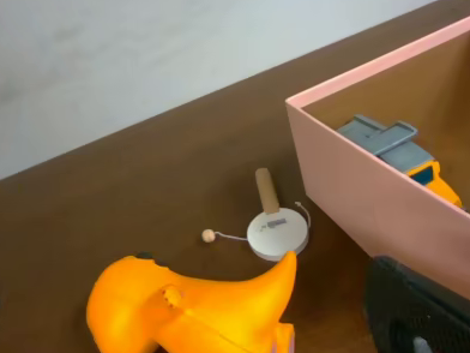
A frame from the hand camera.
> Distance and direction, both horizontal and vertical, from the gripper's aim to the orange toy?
0.7cm right, then 11.2cm down
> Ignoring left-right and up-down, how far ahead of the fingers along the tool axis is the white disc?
about 18.5cm
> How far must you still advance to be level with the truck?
about 17.4cm
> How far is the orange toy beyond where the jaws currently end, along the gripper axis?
about 9.1cm
